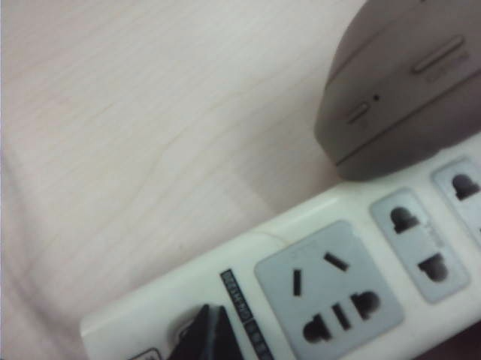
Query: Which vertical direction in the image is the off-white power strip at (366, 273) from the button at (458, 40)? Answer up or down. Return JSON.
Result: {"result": "down"}
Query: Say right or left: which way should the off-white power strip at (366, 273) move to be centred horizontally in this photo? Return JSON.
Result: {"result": "left"}
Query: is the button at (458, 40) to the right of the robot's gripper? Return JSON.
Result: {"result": true}
